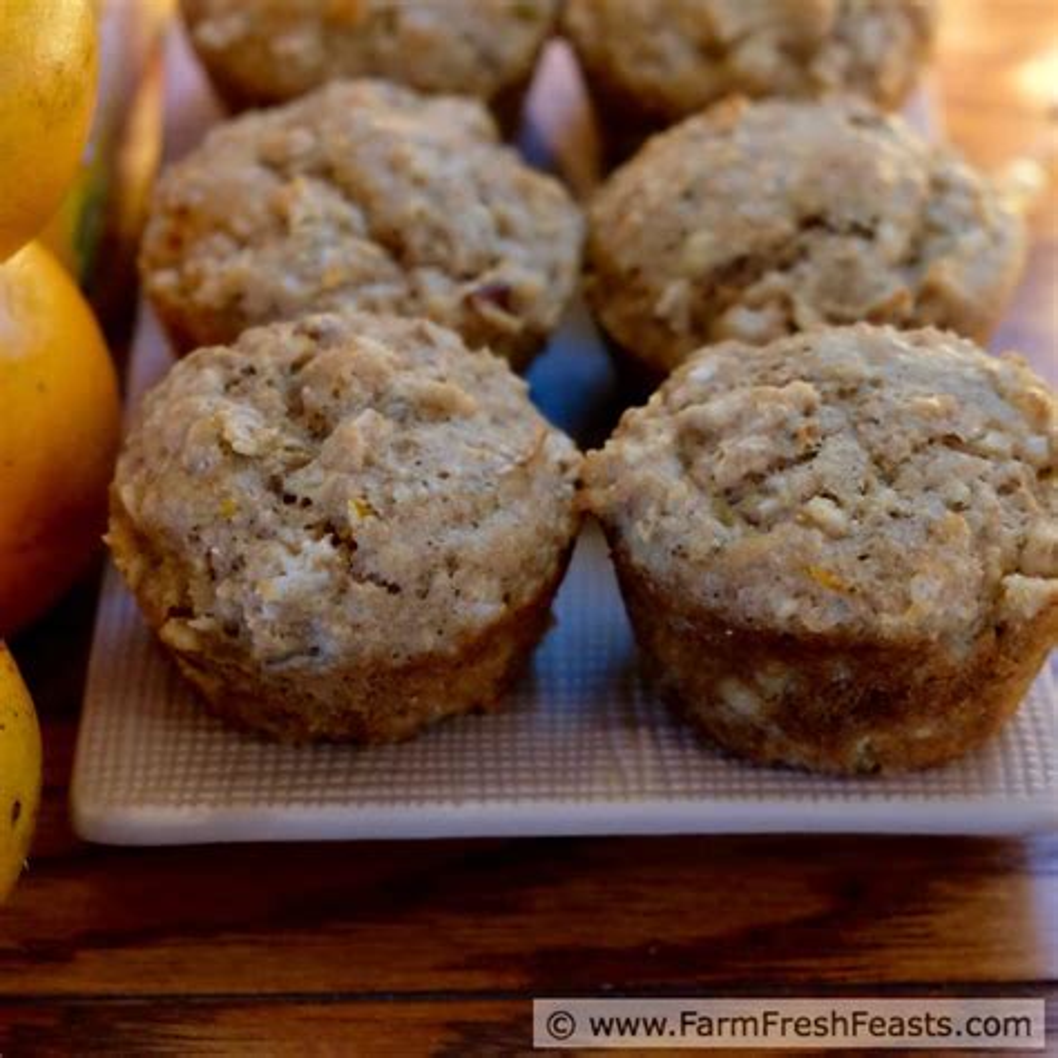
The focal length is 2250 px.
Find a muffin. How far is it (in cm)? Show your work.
Location: (344, 523)
Endpoints: (112, 505), (572, 541)
Size in the image = √((572 − 112)² + (541 − 505)²) = 461 px
True size ≈ 7.0 cm
Distance = focal length × true size / size in the image = 2250 × 7.0 / 461 = 34.2 cm
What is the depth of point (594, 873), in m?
0.357
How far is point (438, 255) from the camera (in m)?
0.390
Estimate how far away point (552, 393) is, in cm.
42.2
